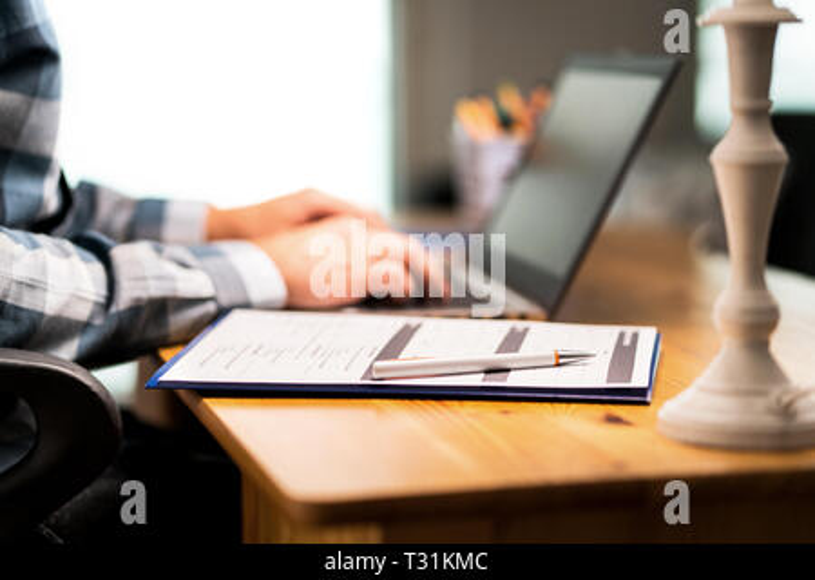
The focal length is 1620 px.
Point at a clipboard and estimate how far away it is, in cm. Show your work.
Position in the image: (393, 336)
Endpoints: (172, 357), (654, 361)
Apparent size = sqrt((654 - 172)**2 + (361 - 357)**2) = 482 px
Real size ~ 28.1 cm
Distance = focal length * real size / apparent size = 1620 * 28.1 / 482 = 94.4 cm
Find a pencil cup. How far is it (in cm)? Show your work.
Position in the image: (482, 169)
Endpoints: (468, 220), (491, 138)
Apparent size = sqrt((491 - 468)**2 + (220 - 138)**2) = 85 px
Real size ~ 9.7 cm
Distance = focal length * real size / apparent size = 1620 * 9.7 / 85 = 184.9 cm
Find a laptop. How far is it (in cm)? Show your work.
Position in the image: (558, 187)
Endpoints: (475, 314), (649, 57)
Apparent size = sqrt((649 - 475)**2 + (314 - 57)**2) = 310 px
Real size ~ 23.6 cm
Distance = focal length * real size / apparent size = 1620 * 23.6 / 310 = 123.3 cm
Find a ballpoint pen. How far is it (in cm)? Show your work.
Position in the image: (473, 363)
Endpoints: (372, 370), (593, 356)
Apparent size = sqrt((593 - 372)**2 + (370 - 356)**2) = 221 px
Real size ~ 12.4 cm
Distance = focal length * real size / apparent size = 1620 * 12.4 / 221 = 90.9 cm
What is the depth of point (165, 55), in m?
2.413
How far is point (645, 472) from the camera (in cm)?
78.9
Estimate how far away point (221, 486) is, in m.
1.077
